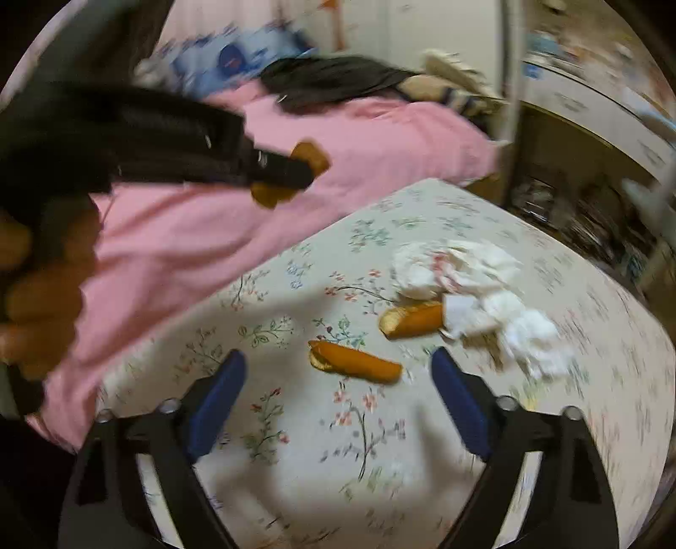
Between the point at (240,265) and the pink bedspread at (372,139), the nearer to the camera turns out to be the point at (240,265).
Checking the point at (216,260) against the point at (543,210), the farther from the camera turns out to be the point at (543,210).
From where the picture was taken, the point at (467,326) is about 17.0 cm away.
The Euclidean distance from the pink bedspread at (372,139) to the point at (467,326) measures 34.6 cm.
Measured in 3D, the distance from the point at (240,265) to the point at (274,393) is 13.3 cm.
